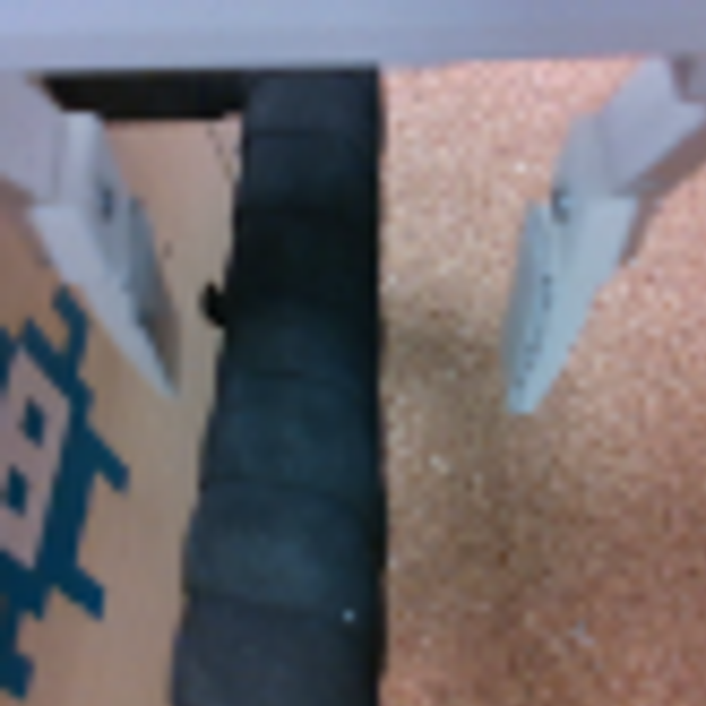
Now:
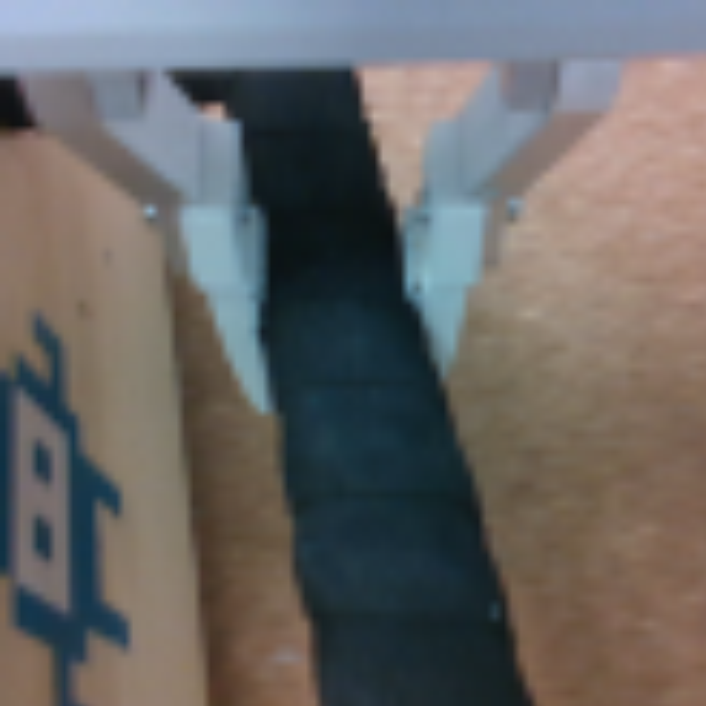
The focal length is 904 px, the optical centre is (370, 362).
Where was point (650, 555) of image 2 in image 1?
out of view
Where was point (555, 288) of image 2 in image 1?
out of view
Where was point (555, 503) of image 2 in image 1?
out of view
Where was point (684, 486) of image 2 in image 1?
out of view
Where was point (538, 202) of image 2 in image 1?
out of view
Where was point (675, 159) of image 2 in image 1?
out of view
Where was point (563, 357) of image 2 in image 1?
out of view
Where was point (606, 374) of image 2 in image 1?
out of view
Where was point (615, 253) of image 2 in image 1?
out of view
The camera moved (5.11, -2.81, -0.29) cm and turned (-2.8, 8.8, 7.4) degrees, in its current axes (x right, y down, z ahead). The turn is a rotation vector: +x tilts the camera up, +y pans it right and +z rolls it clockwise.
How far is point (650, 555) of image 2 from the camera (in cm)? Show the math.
Same point in image 1: out of view, so can't triangulate
Estimated depth ≈ 27.8 cm
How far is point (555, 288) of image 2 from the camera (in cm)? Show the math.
Same point in image 1: out of view, so can't triangulate
Estimated depth ≈ 32.9 cm
